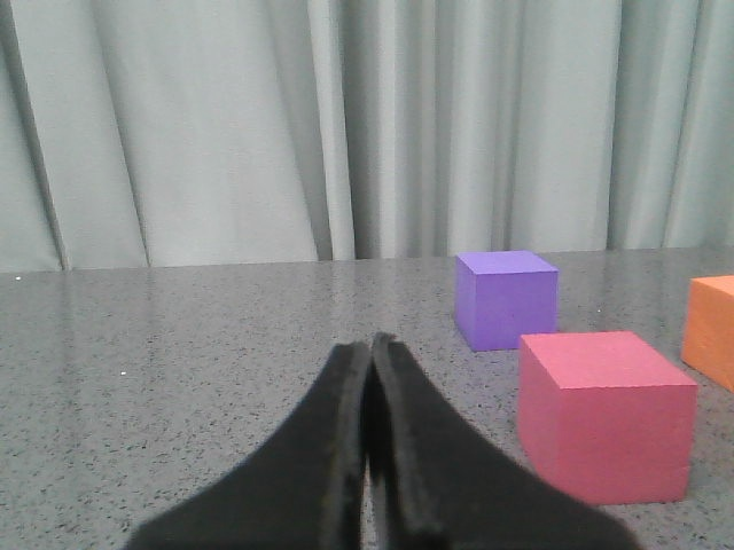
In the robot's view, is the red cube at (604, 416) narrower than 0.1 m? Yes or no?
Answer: yes
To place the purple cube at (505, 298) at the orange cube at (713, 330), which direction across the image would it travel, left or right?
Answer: right
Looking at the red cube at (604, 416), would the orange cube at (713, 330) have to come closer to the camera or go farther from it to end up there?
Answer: closer
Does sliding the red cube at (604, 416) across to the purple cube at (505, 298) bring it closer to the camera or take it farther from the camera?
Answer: farther
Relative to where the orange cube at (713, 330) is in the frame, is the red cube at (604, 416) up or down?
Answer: down
